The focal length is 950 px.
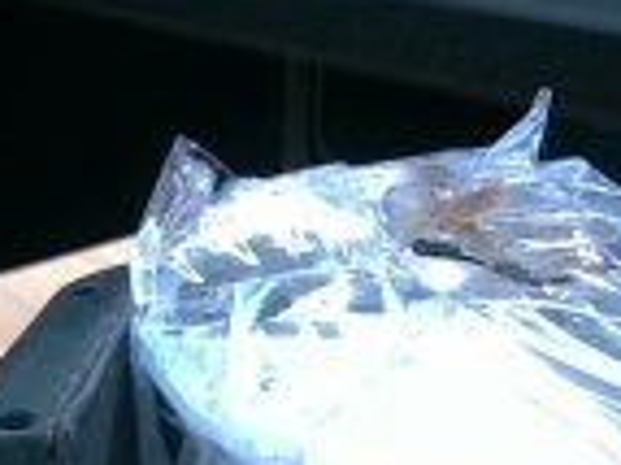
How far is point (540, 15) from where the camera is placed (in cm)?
15.7

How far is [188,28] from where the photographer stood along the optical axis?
0.703 feet

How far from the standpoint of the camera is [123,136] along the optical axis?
1.396 metres

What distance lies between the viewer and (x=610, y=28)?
148 millimetres

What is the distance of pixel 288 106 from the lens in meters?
0.452

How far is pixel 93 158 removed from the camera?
4.480ft

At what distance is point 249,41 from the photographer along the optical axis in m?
0.203

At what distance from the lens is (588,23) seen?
150mm

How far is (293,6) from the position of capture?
0.630 feet
